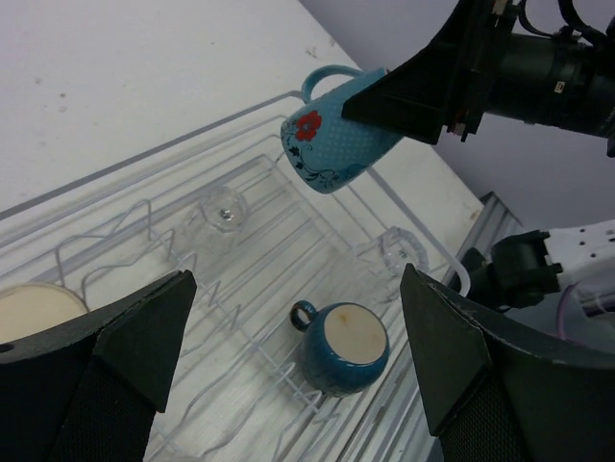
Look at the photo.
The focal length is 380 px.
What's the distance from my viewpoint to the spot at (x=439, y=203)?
around 68.3 cm
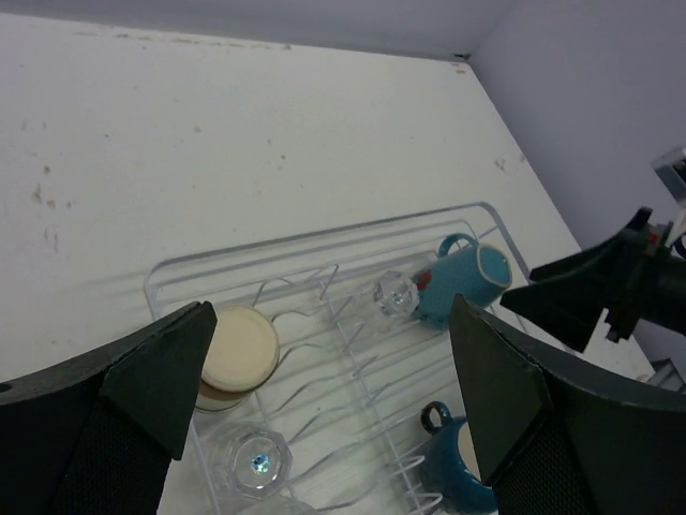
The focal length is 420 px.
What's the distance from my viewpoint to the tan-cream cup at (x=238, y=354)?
around 29.8 cm
